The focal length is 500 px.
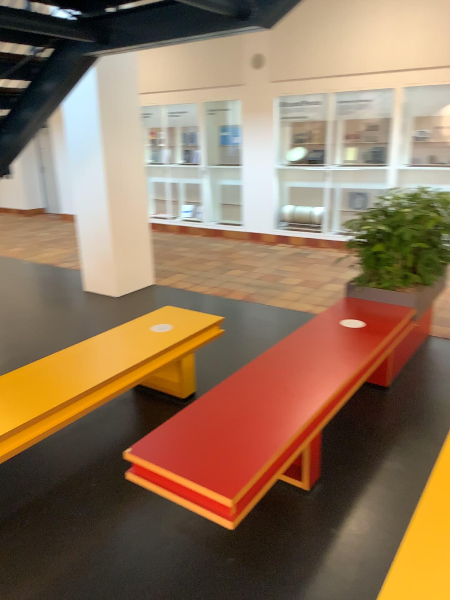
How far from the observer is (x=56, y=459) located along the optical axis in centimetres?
257

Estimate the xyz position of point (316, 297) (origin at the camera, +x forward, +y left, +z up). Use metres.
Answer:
(4.95, -0.92, -0.04)

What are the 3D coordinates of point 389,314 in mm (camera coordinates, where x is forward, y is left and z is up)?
(3213, -1070, -134)

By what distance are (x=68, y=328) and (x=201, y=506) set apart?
2955 millimetres

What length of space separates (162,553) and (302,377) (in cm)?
101

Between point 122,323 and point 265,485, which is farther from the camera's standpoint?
point 122,323

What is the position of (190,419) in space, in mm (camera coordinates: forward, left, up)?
(2123, 146, -540)

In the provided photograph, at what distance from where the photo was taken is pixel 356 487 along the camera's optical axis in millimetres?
2330

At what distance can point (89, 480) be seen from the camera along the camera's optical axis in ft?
7.91

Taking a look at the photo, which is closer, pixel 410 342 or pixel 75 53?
pixel 75 53

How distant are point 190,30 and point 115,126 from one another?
2.46m

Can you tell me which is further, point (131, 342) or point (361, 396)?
point (361, 396)

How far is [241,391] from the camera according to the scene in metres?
2.34

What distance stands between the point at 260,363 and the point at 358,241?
1.53 metres

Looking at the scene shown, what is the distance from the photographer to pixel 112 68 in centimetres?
485

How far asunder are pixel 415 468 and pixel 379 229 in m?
1.70

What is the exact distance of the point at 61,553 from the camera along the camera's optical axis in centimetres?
200

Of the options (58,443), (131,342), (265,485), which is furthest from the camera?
(131,342)

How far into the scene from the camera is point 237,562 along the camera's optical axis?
6.35ft

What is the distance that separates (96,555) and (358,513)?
112 centimetres

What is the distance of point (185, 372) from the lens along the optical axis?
3.12m

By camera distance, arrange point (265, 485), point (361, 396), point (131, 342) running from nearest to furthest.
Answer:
point (265, 485)
point (131, 342)
point (361, 396)

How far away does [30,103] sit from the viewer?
360 cm
